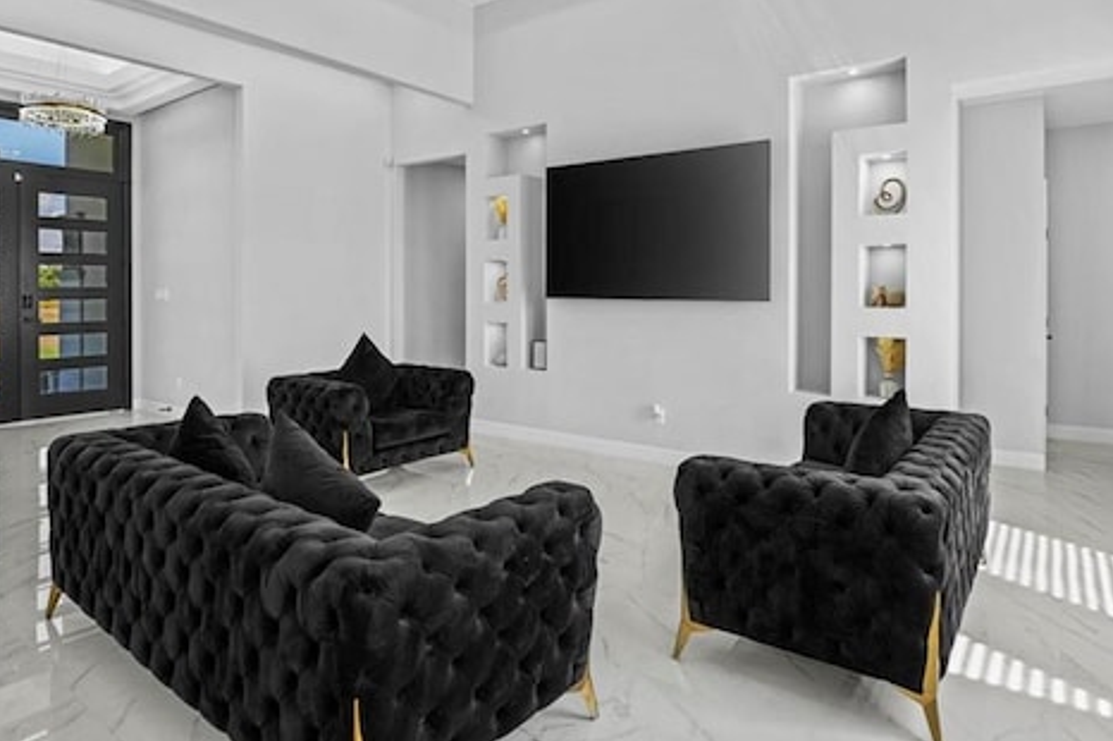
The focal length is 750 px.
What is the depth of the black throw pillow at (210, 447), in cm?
233.0
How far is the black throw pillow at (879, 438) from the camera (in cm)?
249.6
